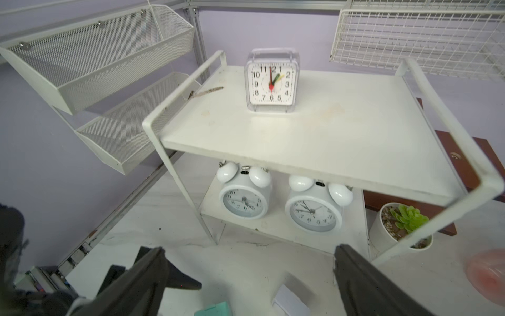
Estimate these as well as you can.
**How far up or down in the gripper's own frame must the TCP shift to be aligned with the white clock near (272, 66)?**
up: 82 mm

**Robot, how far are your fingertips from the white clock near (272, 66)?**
approximately 170 mm

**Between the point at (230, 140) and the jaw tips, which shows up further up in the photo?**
the point at (230, 140)

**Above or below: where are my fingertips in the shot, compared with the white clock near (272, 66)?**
below

